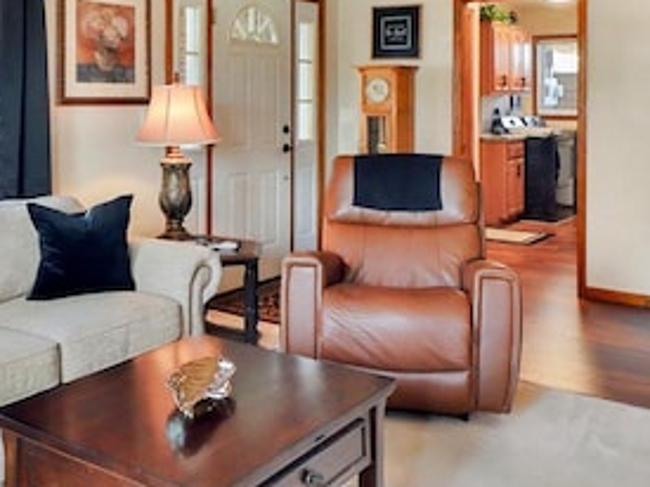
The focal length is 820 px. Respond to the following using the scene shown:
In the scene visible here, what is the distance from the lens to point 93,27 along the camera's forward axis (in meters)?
3.88

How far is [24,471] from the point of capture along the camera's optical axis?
1.88 metres

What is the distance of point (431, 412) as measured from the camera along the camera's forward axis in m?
3.23

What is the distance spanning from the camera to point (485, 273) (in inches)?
122

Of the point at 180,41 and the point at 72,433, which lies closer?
the point at 72,433

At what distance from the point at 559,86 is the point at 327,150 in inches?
187

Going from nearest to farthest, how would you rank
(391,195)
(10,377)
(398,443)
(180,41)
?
(10,377) < (398,443) < (391,195) < (180,41)

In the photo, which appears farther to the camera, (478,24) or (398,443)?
(478,24)

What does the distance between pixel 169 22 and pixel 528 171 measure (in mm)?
5155

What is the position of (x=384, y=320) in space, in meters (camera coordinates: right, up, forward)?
(0.21, -0.27, 3.11)

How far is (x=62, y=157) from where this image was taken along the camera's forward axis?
12.6 ft

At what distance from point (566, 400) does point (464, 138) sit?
2590 millimetres

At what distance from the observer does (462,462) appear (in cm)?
288

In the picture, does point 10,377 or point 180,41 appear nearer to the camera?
point 10,377

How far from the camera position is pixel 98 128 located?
4.01 metres

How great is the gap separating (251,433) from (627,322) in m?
3.40

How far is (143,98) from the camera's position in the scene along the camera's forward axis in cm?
423

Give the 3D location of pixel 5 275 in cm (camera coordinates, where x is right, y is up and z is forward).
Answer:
(-120, -12, 299)

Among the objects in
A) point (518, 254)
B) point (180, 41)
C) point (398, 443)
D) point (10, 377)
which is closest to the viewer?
point (10, 377)

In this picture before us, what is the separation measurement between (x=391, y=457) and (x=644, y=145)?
2960 millimetres

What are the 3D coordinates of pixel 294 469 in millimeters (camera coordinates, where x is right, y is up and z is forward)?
(-76, -491, 1882)

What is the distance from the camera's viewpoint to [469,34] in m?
5.69

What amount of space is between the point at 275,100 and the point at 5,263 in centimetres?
271
